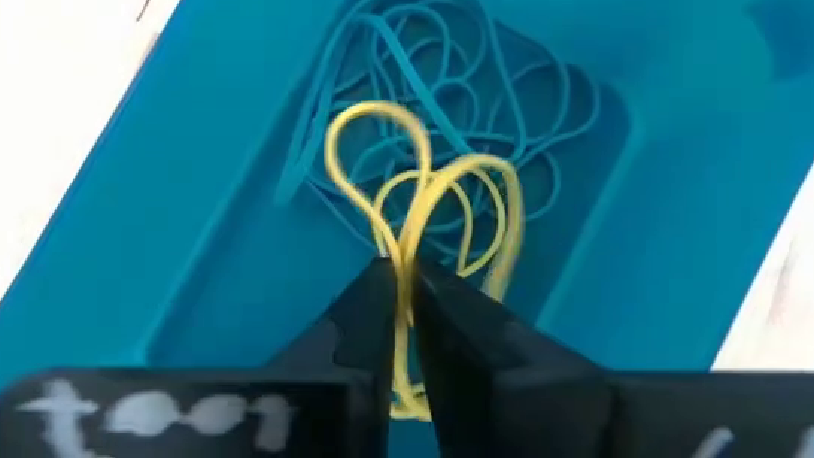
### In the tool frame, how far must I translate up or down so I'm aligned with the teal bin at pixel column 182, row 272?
0.9 inches down

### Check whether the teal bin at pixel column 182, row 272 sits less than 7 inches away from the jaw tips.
yes

